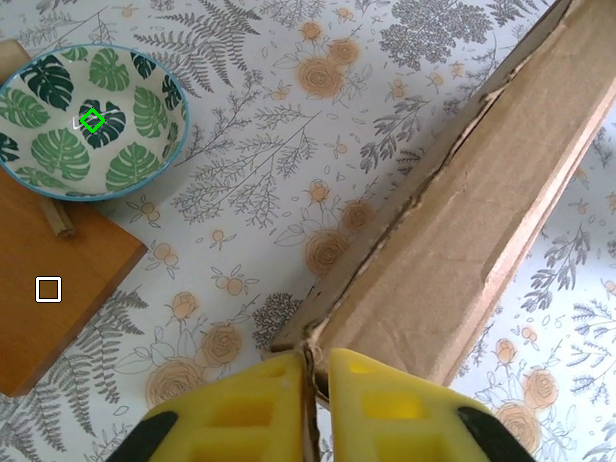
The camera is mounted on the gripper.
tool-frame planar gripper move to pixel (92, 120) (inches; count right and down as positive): [-7, -1]
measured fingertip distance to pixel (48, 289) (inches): 9
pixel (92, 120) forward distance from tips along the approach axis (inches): 9
